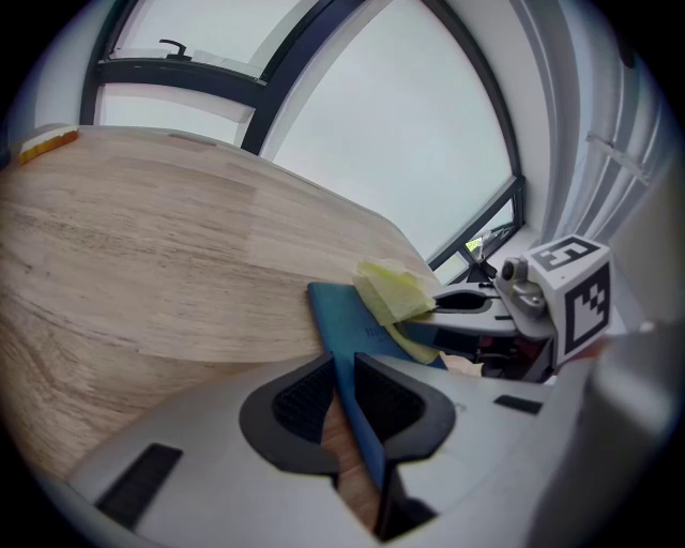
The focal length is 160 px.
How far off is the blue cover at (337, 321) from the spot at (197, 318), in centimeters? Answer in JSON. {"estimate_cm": 9.9}
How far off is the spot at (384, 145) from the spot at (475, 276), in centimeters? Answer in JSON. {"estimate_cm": 140.1}
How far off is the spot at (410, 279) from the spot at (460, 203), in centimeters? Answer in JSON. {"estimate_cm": 137.3}
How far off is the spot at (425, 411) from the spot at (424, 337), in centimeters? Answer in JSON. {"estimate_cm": 11.2}
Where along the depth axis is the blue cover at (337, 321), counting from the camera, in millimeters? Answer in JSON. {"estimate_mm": 127}
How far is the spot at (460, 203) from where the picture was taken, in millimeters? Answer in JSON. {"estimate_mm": 1040}
